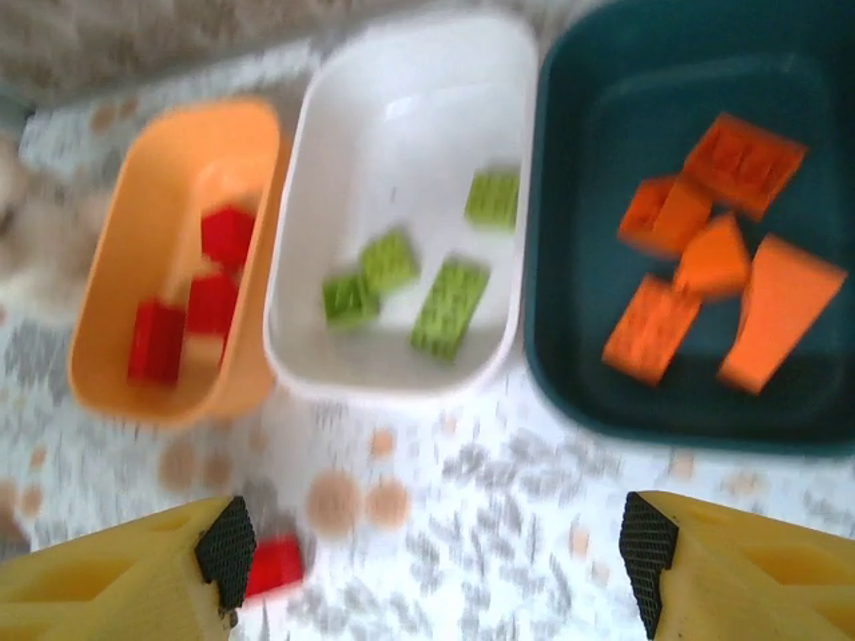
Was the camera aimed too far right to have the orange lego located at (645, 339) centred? No
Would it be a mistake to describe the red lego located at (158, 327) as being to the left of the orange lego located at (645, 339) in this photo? No
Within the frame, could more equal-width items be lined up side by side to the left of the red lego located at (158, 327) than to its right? No
